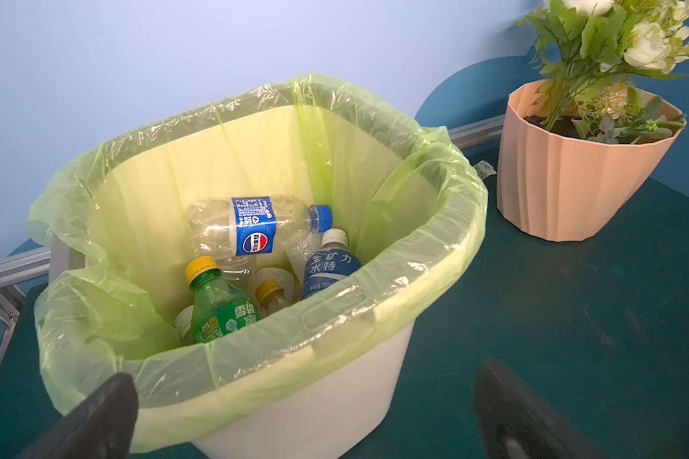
**Ranking the objects by how close they appear to the image's bottom edge, closest first, does the green bottle @ (222, 311) rank above the Pepsi bottle @ (252, 226)?
A. yes
B. no**
A

**Should a rope on the green bottle @ (222, 311) be pulled leftwards to centre it in the frame?
A. no
B. yes**
A

**To keep a napkin apart from the green bottle @ (222, 311), which side of the photo, left or right, should it be placed on?
A. right
B. left**
A

